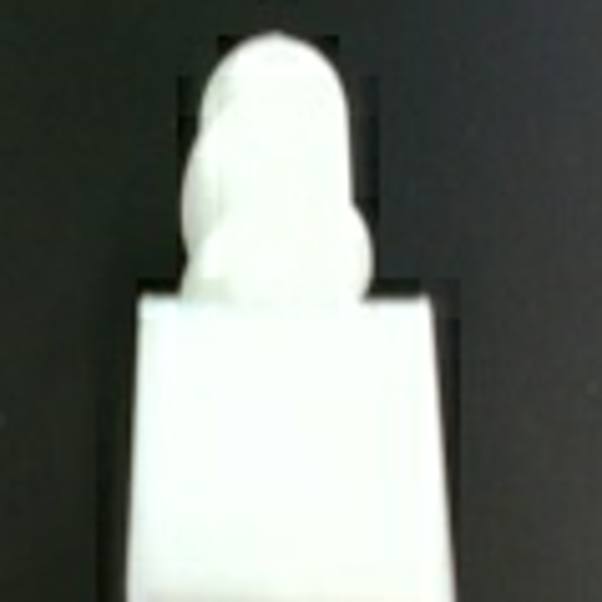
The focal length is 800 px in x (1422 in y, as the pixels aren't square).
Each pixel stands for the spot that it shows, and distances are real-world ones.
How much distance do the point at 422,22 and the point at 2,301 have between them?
0.07m

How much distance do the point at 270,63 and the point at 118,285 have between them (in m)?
0.04

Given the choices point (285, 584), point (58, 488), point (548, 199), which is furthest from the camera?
point (548, 199)

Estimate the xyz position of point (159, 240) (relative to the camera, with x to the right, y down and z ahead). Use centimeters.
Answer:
(-2.2, -0.5, 12.2)

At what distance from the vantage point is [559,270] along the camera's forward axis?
4.91 inches

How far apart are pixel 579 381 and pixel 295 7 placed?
56 millimetres

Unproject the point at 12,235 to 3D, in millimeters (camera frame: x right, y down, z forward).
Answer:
(-44, -6, 120)

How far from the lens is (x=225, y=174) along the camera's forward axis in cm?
8.6

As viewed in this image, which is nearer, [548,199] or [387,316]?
[387,316]

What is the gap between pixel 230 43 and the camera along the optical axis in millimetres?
134

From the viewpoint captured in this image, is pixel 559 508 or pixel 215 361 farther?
pixel 559 508

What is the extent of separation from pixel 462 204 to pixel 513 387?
0.061 ft

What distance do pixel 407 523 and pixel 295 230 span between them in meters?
0.02

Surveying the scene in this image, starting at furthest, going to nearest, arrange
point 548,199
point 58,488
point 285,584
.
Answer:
point 548,199, point 58,488, point 285,584

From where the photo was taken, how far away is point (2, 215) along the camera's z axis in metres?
0.12

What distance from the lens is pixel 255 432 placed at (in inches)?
2.83

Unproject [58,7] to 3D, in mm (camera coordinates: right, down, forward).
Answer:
(-42, -28, 134)

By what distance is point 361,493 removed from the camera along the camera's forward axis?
6.8 cm

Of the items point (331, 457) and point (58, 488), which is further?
point (58, 488)

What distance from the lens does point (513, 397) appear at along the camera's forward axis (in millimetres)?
118

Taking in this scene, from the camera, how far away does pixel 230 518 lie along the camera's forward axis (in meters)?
0.07

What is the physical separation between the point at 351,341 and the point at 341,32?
69mm

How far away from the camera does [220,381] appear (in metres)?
0.07
